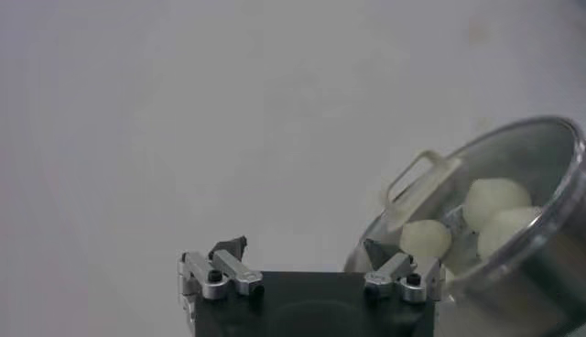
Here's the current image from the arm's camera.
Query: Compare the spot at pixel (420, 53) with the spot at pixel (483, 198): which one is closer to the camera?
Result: spot at pixel (483, 198)
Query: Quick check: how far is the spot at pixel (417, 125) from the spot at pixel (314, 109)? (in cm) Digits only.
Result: 23
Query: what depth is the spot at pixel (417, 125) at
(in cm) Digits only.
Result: 67
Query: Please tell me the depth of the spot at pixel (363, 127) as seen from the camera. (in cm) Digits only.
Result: 68
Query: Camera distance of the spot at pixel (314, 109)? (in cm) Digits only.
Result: 68
